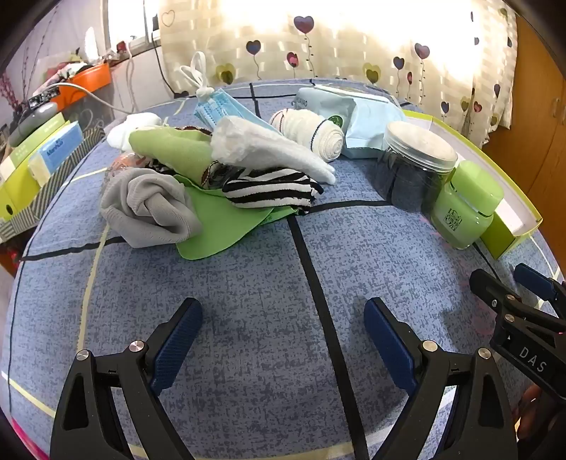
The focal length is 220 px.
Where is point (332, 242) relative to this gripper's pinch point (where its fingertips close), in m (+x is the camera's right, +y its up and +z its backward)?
(0.034, 0.034, -0.013)

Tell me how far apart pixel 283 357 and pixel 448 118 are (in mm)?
967

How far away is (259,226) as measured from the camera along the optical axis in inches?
6.07

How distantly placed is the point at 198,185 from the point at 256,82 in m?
0.49

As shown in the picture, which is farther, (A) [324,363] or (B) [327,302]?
(B) [327,302]

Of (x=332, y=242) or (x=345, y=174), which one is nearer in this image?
(x=332, y=242)

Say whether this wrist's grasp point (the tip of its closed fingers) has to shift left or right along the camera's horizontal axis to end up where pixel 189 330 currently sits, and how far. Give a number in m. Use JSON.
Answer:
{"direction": "left", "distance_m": 0.045}

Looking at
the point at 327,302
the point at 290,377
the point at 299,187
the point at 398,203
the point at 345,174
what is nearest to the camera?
the point at 290,377

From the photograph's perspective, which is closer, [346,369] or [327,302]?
[346,369]

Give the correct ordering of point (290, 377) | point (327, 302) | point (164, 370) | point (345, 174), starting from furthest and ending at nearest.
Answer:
point (345, 174)
point (327, 302)
point (290, 377)
point (164, 370)

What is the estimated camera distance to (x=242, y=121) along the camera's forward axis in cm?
11.3

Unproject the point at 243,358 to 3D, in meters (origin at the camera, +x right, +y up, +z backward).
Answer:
(-0.019, -0.059, -0.097)

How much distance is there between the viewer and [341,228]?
0.15 meters

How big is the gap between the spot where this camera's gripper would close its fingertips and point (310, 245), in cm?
3.9

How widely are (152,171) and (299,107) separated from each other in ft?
0.74

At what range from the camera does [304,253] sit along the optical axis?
139 millimetres

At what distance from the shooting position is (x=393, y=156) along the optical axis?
148 millimetres

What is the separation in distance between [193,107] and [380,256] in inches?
17.82

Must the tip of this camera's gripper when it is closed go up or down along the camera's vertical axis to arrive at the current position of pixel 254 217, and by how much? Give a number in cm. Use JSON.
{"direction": "up", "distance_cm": 5.0}

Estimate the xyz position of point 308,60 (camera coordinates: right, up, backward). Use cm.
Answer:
(7.7, 53.8, -48.3)

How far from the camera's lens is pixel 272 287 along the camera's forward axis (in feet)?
0.41

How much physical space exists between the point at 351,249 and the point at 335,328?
2.18 inches

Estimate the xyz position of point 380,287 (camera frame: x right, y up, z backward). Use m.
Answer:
(0.060, -0.029, -0.122)

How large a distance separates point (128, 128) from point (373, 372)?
304 mm

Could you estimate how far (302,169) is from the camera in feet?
0.50

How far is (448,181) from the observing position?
134 mm

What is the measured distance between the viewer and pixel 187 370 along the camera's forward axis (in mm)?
91
